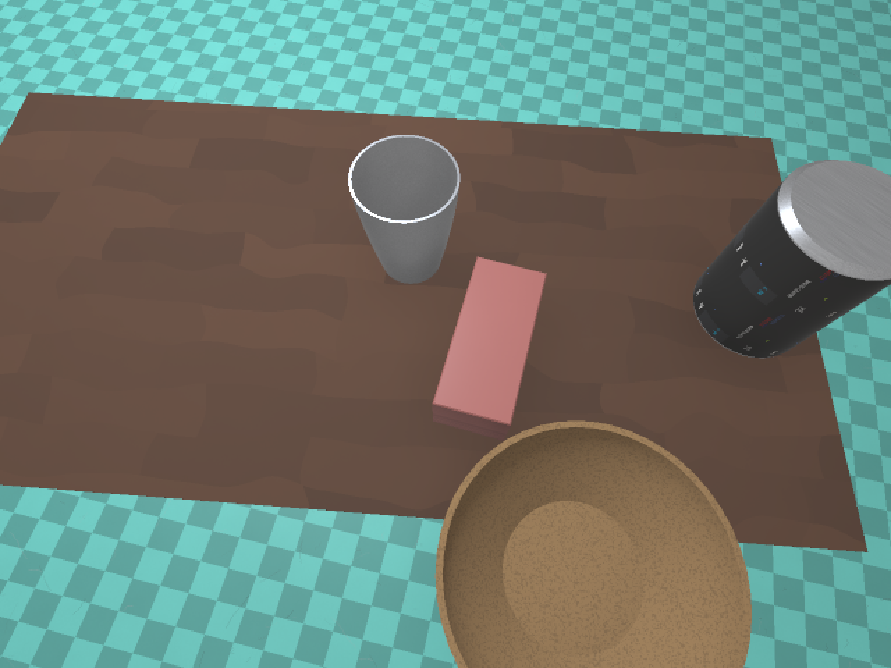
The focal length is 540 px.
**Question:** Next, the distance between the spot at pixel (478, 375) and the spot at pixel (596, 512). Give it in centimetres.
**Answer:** 10.6 cm.

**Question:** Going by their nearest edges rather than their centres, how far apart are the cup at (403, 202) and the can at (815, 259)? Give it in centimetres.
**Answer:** 16.5 cm.

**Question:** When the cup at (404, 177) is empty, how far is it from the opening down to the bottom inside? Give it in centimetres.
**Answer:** 8.2 cm.

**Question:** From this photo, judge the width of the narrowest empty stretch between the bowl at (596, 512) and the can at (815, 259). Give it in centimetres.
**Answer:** 10.1 cm.

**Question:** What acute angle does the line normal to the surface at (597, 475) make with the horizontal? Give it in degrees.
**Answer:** 45°.

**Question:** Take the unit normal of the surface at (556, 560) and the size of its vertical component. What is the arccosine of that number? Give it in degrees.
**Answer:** 0°.

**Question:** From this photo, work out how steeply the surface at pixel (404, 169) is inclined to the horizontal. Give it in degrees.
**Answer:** 84°.

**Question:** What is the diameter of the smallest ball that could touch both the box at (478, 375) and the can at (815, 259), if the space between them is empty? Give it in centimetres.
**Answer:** 10.6 cm.

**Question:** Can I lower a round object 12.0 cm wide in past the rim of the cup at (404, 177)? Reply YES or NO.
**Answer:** NO.

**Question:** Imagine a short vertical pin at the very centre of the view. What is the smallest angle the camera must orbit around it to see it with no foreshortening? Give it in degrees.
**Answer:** 66°.

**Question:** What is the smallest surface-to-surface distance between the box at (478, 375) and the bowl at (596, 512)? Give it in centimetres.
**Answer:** 0.8 cm.

